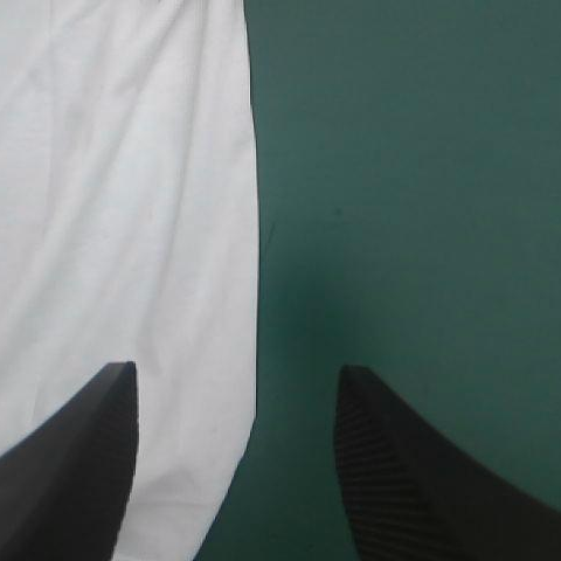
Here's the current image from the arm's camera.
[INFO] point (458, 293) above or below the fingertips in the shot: above
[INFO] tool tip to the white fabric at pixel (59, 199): 233 mm
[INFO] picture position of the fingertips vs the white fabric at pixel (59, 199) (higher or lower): lower
